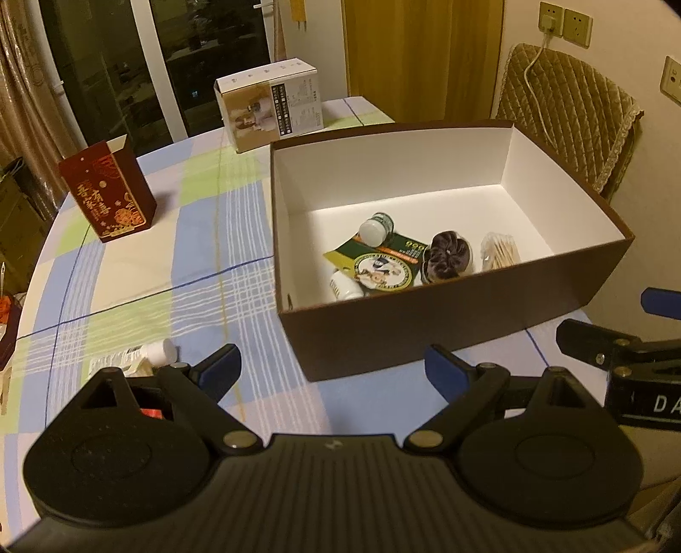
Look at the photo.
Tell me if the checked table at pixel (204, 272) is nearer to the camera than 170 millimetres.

no

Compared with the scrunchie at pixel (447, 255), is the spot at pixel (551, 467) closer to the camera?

yes

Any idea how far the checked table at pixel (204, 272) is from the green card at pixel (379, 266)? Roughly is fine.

In the real scene, the checked table at pixel (204, 272) and the green card at pixel (379, 266) are separated by 223 millimetres, point to point.

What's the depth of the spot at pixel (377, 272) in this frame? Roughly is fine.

The spot at pixel (377, 272) has a depth from the camera of 343 millimetres.

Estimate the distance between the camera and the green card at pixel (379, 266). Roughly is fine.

The range from the camera to the green card at pixel (379, 266) is 351 millimetres.

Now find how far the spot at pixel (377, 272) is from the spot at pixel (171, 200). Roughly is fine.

The spot at pixel (171, 200) and the spot at pixel (377, 272) sit about 397 millimetres from each other.

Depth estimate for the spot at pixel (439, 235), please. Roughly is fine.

Measured from the camera, the spot at pixel (439, 235) is 336 millimetres away.

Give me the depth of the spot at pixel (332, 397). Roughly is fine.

The distance from the camera to the spot at pixel (332, 397) is 277 millimetres.

